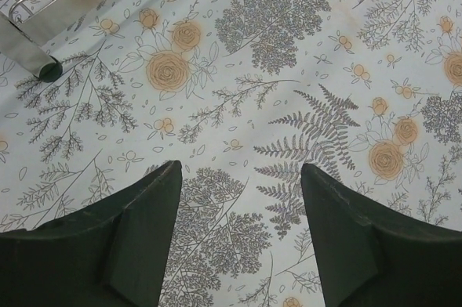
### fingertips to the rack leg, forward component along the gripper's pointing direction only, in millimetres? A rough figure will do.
100

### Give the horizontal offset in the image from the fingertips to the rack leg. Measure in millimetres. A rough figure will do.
158 to the left

